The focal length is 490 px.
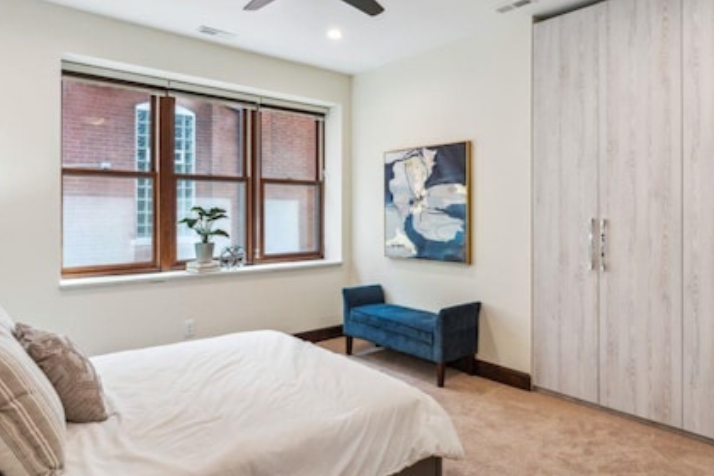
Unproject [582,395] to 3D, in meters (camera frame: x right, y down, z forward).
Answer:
(1.58, 1.09, 3.34)

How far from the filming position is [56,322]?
3693mm

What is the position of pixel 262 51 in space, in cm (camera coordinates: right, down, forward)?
(-86, -174, 451)

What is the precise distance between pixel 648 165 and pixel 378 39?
2364 millimetres

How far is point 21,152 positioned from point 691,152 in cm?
436

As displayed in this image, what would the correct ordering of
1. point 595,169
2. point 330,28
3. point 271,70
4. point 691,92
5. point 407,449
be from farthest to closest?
point 271,70, point 330,28, point 595,169, point 691,92, point 407,449

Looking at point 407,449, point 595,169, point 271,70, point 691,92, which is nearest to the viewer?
point 407,449

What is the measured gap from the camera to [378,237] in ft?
16.3

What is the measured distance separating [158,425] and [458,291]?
2815 millimetres

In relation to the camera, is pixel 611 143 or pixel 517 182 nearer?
pixel 611 143

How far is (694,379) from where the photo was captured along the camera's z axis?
2.78 metres

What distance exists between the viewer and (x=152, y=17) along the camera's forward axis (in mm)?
3751

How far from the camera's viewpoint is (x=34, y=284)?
141 inches

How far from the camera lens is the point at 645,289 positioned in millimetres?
2984

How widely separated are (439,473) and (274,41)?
3556 mm

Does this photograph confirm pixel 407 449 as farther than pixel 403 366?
No

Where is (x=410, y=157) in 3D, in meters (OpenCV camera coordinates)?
(0.52, -0.77, 4.52)

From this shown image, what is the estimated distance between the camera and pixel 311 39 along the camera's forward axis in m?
4.11

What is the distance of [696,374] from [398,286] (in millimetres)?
2566

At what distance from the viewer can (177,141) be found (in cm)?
447

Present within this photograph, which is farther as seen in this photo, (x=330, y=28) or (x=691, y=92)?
(x=330, y=28)

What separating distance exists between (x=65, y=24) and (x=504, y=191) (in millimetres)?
3490

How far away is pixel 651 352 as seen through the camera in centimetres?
297
